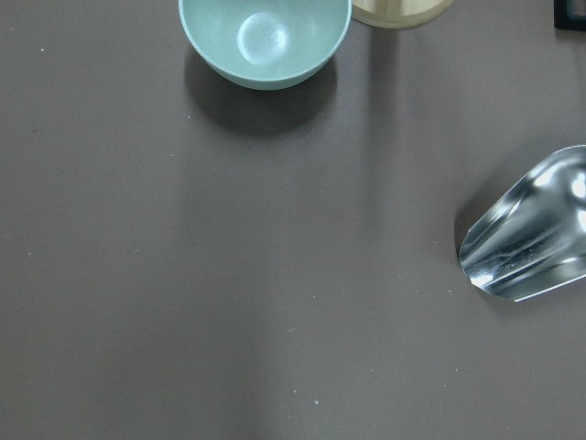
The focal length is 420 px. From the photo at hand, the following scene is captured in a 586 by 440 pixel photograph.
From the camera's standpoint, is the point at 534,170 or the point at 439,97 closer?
the point at 534,170

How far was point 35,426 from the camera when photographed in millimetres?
328

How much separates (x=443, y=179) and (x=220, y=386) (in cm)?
25.6

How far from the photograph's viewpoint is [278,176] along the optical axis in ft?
1.202

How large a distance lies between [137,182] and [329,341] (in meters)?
0.209

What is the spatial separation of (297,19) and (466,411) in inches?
14.20

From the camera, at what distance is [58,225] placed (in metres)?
0.353

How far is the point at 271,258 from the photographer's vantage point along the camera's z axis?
356 mm

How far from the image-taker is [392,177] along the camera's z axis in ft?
1.214

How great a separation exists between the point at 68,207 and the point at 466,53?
37.8 centimetres

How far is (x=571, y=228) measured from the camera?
0.344 m

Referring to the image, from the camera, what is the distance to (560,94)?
38.7 centimetres

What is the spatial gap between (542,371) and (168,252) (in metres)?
0.326

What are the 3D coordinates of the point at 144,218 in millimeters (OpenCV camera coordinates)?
(-126, 0, 356)

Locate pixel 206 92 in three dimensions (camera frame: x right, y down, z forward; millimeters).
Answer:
(-78, -112, 376)

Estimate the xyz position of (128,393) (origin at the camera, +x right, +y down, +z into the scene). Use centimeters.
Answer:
(-13.1, 13.8, 33.5)

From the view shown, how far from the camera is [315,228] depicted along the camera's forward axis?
361 mm

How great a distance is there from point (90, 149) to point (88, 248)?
0.085 m

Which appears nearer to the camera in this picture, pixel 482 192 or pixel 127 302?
pixel 127 302

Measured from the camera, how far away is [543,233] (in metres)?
0.344
